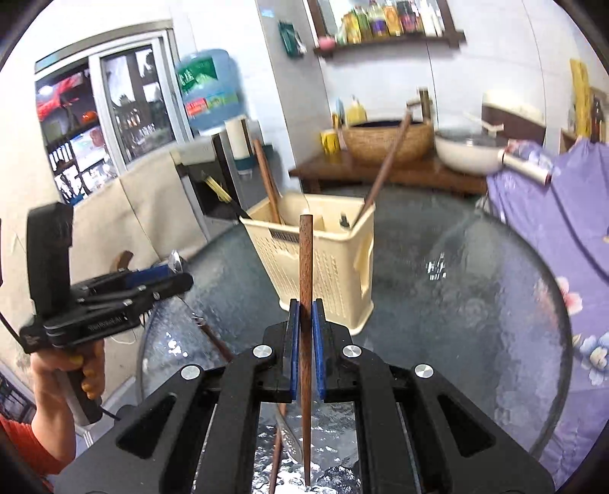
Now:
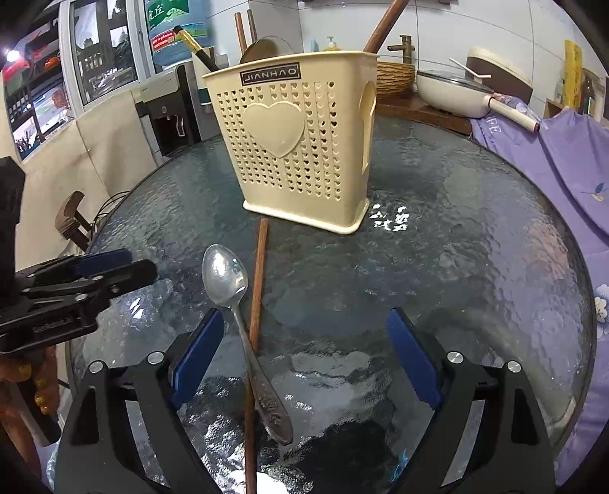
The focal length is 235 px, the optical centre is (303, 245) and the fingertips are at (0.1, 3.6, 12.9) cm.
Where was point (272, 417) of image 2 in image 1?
[291, 449]
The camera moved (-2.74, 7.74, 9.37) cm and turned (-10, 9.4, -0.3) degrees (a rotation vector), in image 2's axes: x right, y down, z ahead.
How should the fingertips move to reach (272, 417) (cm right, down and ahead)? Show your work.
Match in image 1: (291, 449)
Lens distortion: too large to triangulate
Estimated depth ≈ 11.5 cm
Right of the camera ≈ -1.9 cm
Down from the camera ≈ 10.6 cm
From the fingertips = (right, down, depth) - fingertips = (-1.9, 10.6, 11.5) - (0.1, 3.6, 12.9) = (-2.0, 7.0, -1.4) cm
Between the fingers? no
